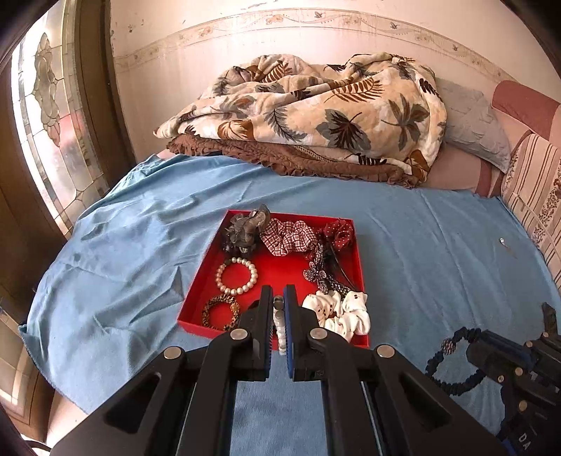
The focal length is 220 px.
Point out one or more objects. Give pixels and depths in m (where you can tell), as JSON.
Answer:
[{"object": "red tray", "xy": [280, 266], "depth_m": 0.340}, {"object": "pearl strand", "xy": [279, 326]}, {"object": "grey pillow", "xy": [473, 122]}, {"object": "pearl bracelet", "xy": [236, 276]}, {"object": "leopard bangle", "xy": [220, 312]}, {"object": "folded leaf-print blanket", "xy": [315, 112], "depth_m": 0.479}]

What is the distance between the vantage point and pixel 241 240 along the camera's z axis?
0.316m

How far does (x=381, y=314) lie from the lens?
273 mm

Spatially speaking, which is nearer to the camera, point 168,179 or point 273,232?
point 273,232

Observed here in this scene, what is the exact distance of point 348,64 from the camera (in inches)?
21.70

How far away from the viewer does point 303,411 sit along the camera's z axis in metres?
0.180

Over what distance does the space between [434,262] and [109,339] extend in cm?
57.8

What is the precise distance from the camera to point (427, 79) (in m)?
0.409

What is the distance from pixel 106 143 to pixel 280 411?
120.6 cm

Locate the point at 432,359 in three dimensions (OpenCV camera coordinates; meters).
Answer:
(0.212, 0.172, 0.203)

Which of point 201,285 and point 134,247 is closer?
point 201,285

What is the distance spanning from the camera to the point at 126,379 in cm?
17.7

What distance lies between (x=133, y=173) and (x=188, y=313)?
57.3 centimetres

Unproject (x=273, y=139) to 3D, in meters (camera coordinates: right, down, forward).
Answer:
(-0.014, -0.250, 0.528)

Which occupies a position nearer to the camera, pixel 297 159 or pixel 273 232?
pixel 273 232

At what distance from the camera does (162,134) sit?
70.4cm

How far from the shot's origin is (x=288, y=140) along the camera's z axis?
0.519 m

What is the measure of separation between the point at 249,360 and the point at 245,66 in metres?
0.885
